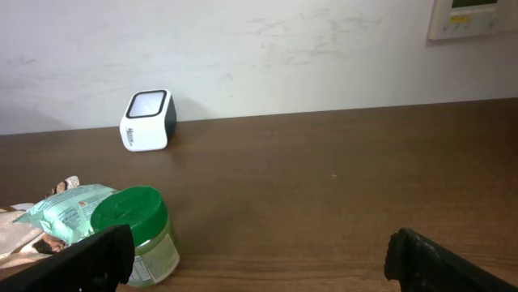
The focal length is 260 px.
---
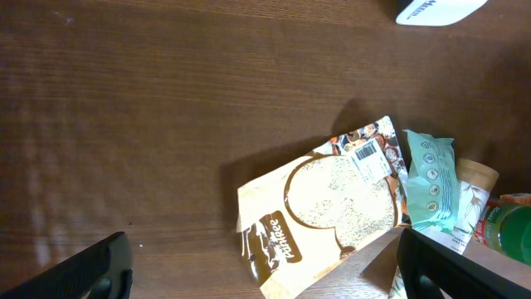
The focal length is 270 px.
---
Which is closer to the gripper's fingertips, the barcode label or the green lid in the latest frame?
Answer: the barcode label
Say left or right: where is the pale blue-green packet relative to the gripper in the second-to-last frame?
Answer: left
